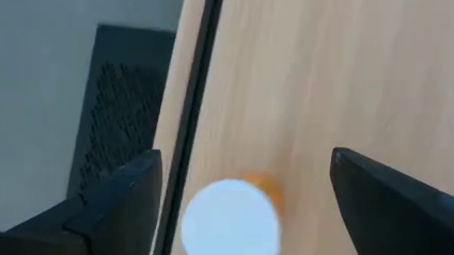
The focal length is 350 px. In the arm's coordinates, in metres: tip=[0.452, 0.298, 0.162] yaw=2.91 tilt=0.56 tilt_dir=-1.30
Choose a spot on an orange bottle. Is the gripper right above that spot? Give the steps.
Orange bottle: pixel (233, 227)
Going straight down, the gripper lands at: (284, 158)
Gap right in the image ≈ -0.017 m
Gap up in the image ≈ -0.030 m
Image right, in the arm's axes = (cos(yaw), sin(yaw)) = (cos(2.91), sin(2.91)) = (-0.973, 0.230)
Image up, in the arm's axes = (-sin(yaw), cos(yaw)) = (-0.230, -0.973)
Move = gap right × image right + gap up × image up = -0.017 × (-0.973, 0.230) + (-0.030) × (-0.230, -0.973) = (0.023, 0.025) m
New position = tip + move = (0.452, 0.298) + (0.023, 0.025) = (0.475, 0.323) m
Length of the move = √(0.023² + 0.025²) = 0.034 m
Lined up (within 0.02 m)? 0.034 ≥ 0.02, so no
